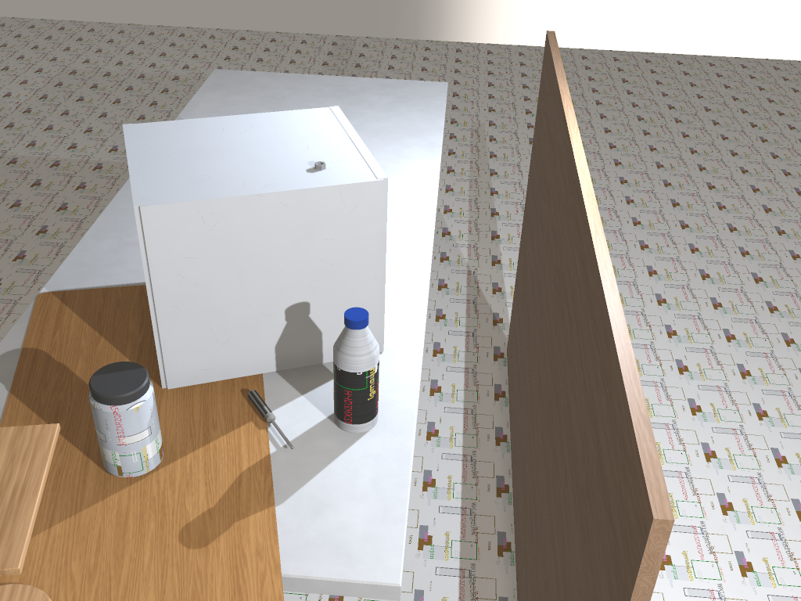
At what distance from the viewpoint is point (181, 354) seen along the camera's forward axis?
1151 millimetres

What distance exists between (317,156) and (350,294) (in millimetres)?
191

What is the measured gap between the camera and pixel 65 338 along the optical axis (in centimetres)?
126.3

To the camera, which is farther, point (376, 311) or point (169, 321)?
point (376, 311)

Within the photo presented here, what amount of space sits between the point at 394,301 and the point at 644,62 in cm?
429.4

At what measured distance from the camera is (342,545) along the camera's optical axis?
963 mm

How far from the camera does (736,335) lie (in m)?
2.817

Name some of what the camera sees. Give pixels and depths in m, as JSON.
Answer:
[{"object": "bottle", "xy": [356, 374], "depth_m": 1.062}]

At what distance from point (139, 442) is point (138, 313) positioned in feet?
1.185

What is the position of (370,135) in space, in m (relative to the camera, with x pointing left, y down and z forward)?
(0.068, -0.369, 1.928)

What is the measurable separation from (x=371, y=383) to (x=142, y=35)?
15.709ft

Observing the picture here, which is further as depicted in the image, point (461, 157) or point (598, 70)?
point (598, 70)

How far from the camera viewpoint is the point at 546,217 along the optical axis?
188.0 cm

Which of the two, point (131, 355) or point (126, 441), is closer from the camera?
point (126, 441)

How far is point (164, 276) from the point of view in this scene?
1.080 metres

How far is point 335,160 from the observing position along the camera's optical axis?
1.145 metres

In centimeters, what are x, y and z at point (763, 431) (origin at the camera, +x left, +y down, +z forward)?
(-102.6, 37.0, 242.9)

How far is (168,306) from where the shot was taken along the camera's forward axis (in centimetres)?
110.4
